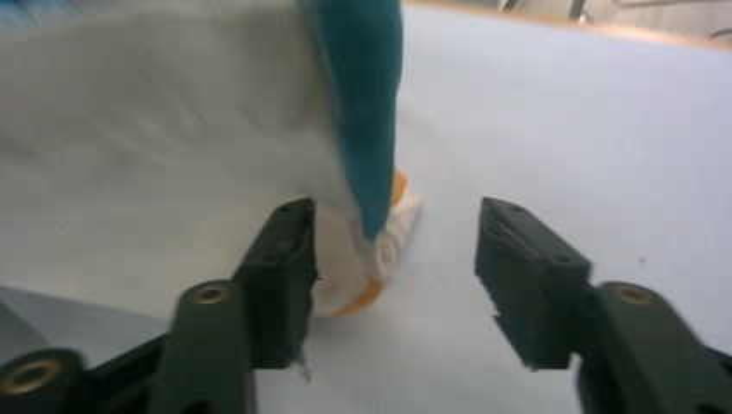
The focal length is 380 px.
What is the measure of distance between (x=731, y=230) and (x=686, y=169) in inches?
1.52

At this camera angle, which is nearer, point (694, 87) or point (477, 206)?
point (477, 206)

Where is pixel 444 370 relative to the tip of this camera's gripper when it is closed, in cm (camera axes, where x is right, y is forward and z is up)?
(2.2, 3.1, -5.6)

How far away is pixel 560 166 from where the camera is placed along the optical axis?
203 millimetres

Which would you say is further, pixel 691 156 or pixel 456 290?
pixel 691 156

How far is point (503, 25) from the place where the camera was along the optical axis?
1.008ft

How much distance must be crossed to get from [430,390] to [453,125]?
0.154 metres

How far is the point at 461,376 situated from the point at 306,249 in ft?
0.301

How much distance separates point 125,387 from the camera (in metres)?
0.061

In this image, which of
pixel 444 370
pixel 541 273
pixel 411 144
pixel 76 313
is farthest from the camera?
pixel 411 144

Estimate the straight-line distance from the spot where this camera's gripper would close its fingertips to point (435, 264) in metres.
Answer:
0.067

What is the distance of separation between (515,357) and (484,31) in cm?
25.7

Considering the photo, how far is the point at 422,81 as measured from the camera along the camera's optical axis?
0.866 ft

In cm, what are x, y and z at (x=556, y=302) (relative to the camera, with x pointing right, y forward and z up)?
(3.6, 7.1, -1.8)

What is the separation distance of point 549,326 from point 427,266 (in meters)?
0.100

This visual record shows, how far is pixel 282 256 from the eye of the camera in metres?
0.077

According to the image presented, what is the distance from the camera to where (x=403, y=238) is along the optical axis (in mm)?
178

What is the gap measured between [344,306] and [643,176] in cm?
16.7

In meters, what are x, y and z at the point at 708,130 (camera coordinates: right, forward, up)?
(0.193, 0.210, 0.043)

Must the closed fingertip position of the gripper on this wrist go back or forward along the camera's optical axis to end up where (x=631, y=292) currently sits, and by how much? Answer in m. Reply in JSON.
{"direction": "back", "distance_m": 0.046}

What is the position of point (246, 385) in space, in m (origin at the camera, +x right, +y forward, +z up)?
(-0.017, 0.052, -0.025)

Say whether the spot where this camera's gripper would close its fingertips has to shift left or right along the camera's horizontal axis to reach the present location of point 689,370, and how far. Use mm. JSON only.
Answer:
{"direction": "right", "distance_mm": 37}

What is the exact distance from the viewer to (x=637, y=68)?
0.830 ft

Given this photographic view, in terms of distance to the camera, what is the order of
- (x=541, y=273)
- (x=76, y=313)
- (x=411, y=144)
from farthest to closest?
1. (x=411, y=144)
2. (x=76, y=313)
3. (x=541, y=273)

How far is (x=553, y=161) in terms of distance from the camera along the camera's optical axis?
20.5 cm

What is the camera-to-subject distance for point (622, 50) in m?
0.267

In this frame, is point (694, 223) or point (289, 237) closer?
point (289, 237)
